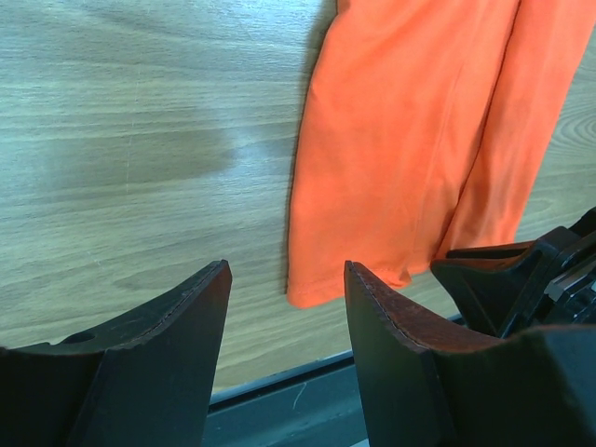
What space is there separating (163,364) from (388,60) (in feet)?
0.644

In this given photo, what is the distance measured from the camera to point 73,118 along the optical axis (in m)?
0.155

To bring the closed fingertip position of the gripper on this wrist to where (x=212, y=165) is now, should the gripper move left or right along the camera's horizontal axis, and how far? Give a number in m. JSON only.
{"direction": "left", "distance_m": 0.040}

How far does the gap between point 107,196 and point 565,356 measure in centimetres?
18.6

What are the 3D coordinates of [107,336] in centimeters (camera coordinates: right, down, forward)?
(-3.9, 2.2, 7.4)

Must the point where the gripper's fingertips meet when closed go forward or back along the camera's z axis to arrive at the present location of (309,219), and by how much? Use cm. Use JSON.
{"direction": "forward", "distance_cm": 7.9}

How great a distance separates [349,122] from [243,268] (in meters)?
0.109

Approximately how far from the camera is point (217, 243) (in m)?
0.213

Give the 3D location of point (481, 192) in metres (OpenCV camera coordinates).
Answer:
(0.142, -0.029, 0.284)

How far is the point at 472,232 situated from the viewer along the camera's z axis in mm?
299

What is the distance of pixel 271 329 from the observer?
0.863 ft

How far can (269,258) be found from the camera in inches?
9.23

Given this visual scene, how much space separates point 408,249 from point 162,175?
0.613 ft

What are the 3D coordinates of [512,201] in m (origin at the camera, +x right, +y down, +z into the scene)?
(0.193, -0.025, 0.329)

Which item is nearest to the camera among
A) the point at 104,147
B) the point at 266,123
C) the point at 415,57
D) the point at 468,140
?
the point at 104,147

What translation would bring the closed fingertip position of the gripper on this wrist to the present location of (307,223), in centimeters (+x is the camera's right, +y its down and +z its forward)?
(1.0, -1.9, 8.0)

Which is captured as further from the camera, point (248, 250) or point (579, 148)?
point (579, 148)

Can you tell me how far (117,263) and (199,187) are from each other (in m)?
0.059

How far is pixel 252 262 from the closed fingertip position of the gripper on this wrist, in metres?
0.084

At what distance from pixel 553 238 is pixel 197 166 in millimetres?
181

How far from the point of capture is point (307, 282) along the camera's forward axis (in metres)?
0.245

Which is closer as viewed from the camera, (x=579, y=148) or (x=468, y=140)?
(x=468, y=140)

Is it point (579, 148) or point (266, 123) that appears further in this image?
point (579, 148)

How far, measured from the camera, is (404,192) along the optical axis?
0.255 metres

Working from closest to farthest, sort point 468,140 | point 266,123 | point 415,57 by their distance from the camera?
1. point 266,123
2. point 415,57
3. point 468,140

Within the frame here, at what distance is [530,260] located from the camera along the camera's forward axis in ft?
0.643

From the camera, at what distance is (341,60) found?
7.58 inches
